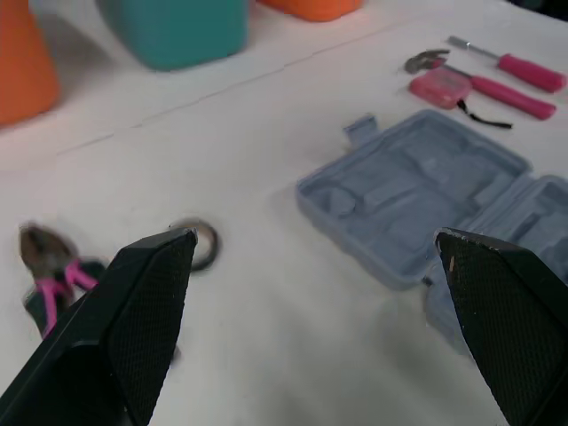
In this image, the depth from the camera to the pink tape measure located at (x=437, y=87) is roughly 40.9 cm.
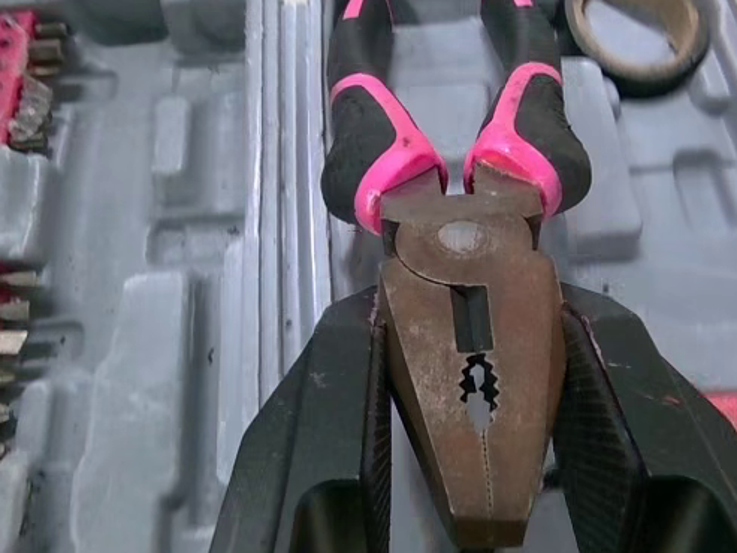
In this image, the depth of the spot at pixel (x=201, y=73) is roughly 16.8 cm.
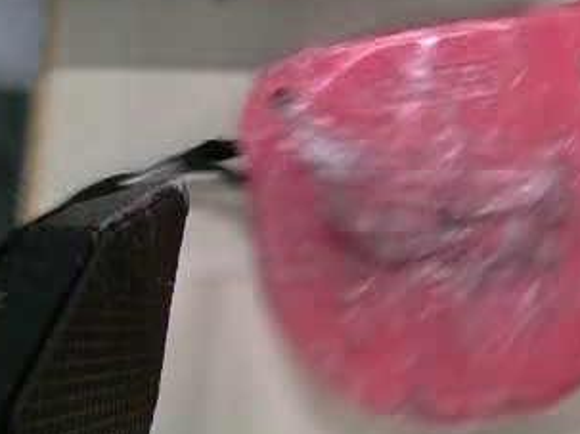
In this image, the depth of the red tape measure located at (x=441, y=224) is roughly 10.5 cm.
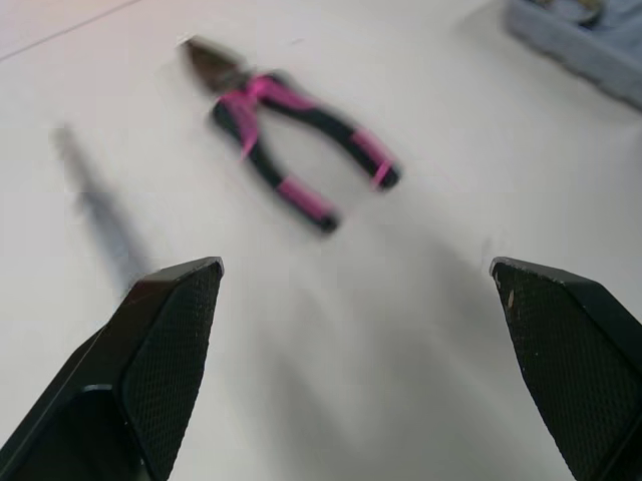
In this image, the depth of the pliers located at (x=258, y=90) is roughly 20.9 cm.
